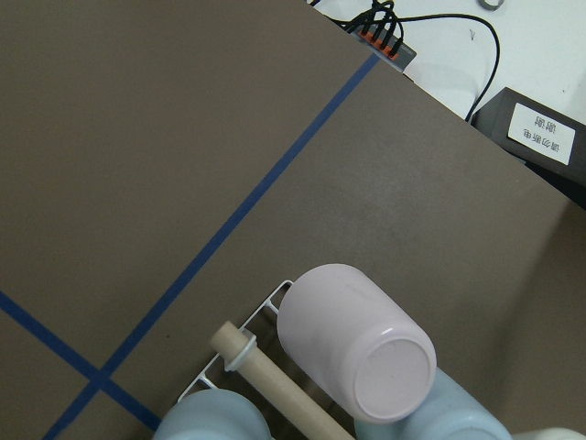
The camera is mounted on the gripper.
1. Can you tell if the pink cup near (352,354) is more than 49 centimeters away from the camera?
no
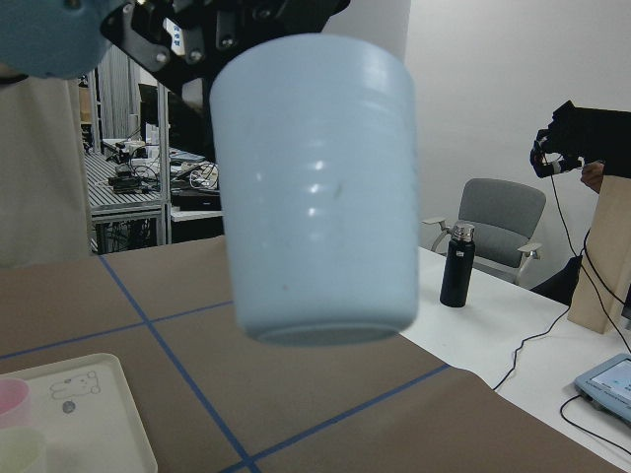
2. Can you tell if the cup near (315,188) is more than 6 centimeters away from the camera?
yes
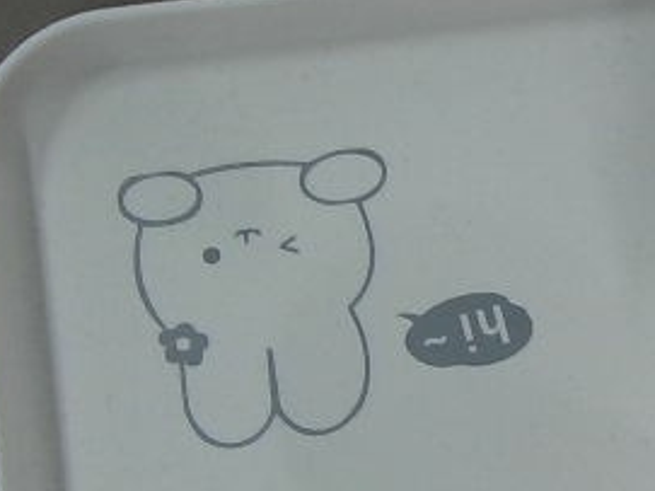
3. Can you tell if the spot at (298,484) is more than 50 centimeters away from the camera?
no
